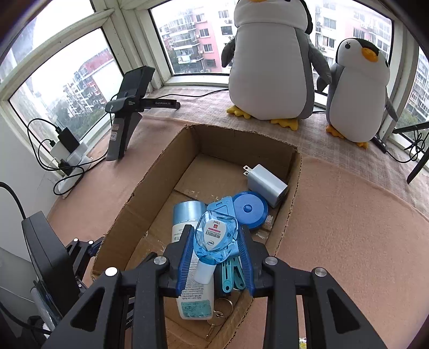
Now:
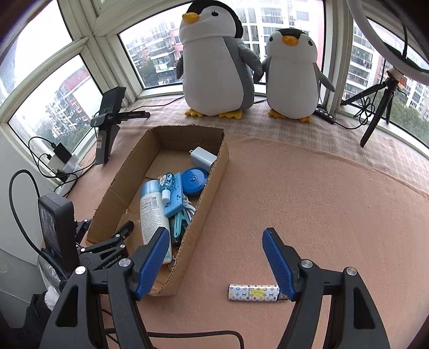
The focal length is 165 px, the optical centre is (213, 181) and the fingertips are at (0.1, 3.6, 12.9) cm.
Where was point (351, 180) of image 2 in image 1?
[400, 222]
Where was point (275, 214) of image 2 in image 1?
[336, 260]
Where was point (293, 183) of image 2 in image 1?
[355, 223]
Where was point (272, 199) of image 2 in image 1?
[335, 242]
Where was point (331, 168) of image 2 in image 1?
[386, 207]
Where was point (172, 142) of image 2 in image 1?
[216, 148]
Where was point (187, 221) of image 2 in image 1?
[240, 270]
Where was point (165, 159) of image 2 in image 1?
[204, 170]
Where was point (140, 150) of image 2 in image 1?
[172, 153]
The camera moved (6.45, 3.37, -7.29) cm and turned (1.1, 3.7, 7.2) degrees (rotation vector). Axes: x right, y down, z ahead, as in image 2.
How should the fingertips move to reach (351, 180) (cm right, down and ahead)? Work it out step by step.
Match in image 1: (400, 222)
Lens distortion: too large to triangulate
Estimated depth ≈ 21.9 cm
Right of the camera ≈ 25.1 cm
Down from the camera ≈ -0.1 cm
From the fingertips = (right, down, depth) - fingertips = (25.1, -0.1, 21.9) - (0.1, 3.6, 12.9) = (25.0, -3.7, 9.0) cm
If I closed now, would that point be between the fingertips? no
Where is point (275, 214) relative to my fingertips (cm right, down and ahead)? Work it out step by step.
Match in image 1: (336, 260)
Lens distortion: too large to triangulate
Estimated depth ≈ 22.7 cm
Right of the camera ≈ 9.2 cm
Down from the camera ≈ 4.9 cm
From the fingertips = (right, down, depth) - fingertips = (9.2, 4.9, 22.7) - (0.1, 3.6, 12.9) = (9.1, 1.3, 9.8) cm
If I closed now, would that point be between the fingertips? no
